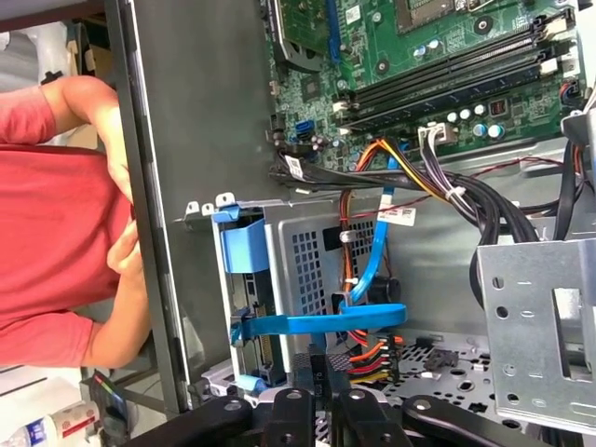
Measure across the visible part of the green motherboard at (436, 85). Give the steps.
Real span ≈ 25.0 cm
Edge pixels: (272, 85), (584, 85)
Span in the image = 584 - 272 = 312 px
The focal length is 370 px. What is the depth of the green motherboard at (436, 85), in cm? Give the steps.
Depth = focal length · real span / span in the image = 370 · 25.0 / 312 = 29.6 cm
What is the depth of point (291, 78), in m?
0.355
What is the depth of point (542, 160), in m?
0.234
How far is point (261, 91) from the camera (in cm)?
36.2
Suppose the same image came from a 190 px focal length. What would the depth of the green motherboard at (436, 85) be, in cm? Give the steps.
Depth = focal length · real span / span in the image = 190 · 25.0 / 312 = 15.2 cm
